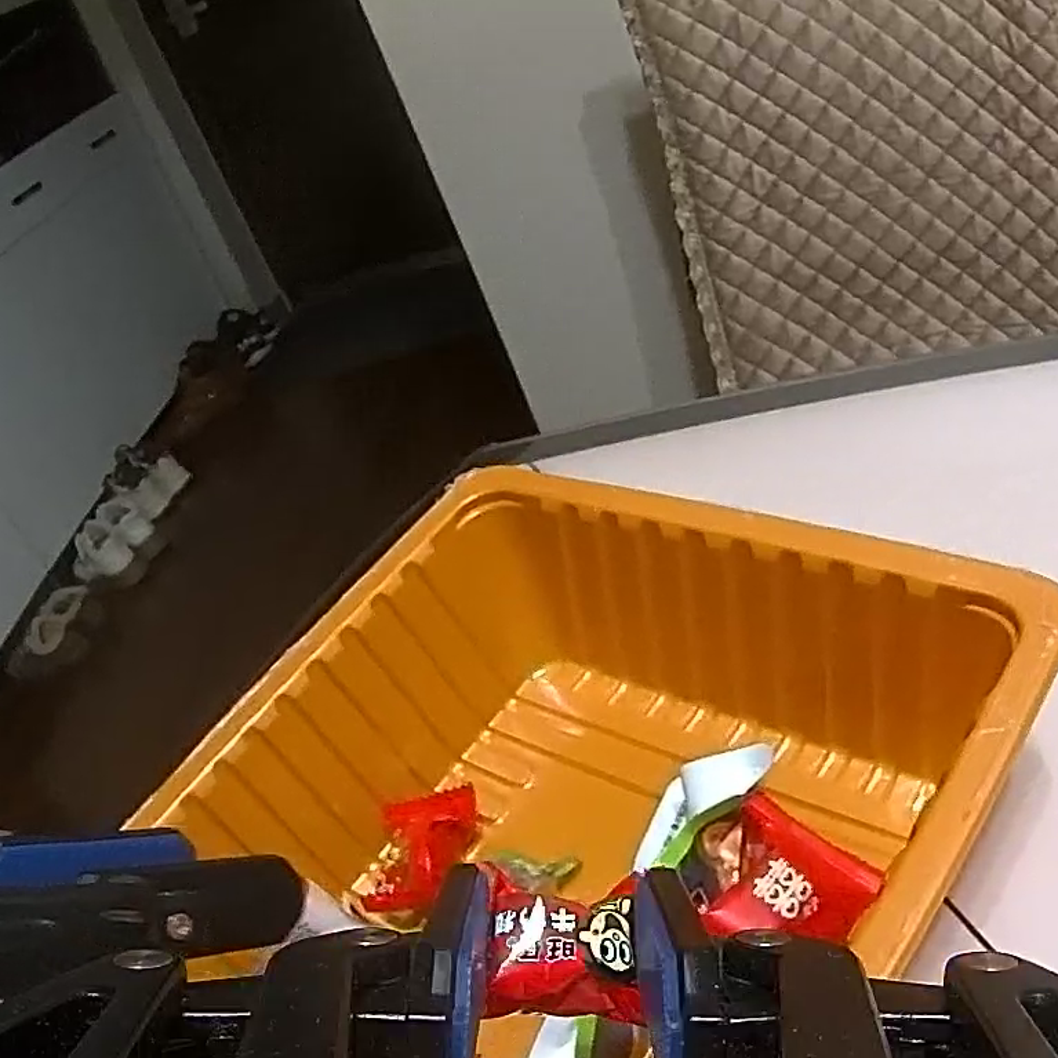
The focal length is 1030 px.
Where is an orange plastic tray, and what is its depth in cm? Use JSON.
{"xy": [551, 640], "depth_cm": 37.2}
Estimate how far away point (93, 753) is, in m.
1.731
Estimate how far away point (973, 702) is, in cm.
26.3
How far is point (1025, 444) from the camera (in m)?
0.385
